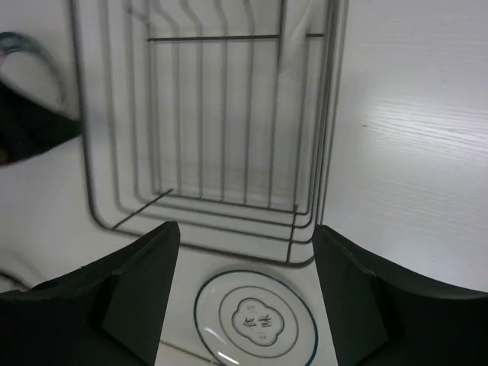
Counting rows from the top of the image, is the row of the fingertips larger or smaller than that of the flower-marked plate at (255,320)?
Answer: Smaller
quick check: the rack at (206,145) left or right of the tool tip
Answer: Left
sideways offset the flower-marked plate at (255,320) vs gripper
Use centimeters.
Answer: Right: 1.2 cm
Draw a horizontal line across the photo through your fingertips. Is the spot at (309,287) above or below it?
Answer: Below
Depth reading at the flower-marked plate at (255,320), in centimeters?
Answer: 42.9 cm
